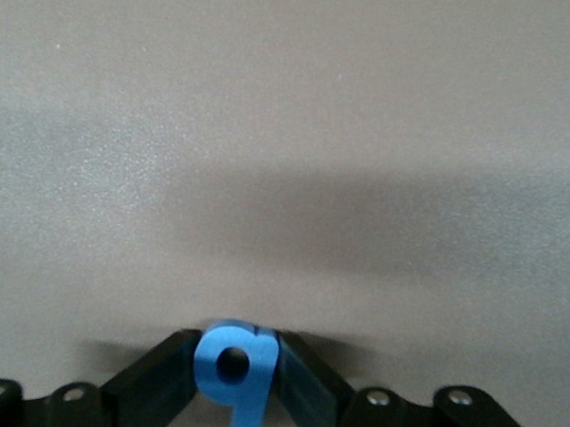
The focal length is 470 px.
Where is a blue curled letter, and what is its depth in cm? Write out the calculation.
Location: (236, 352)
Opposite edges: (194, 369), (270, 387)
Apparent size = √((270 - 194)² + (387 - 369)²) = 78 px
True size ≈ 2.3 cm
Distance from the camera = focal length × true size / apparent size = 470 × 2.3 / 78 = 13.9 cm
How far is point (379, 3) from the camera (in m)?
0.15
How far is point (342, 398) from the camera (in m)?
0.11
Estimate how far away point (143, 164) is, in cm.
15.1
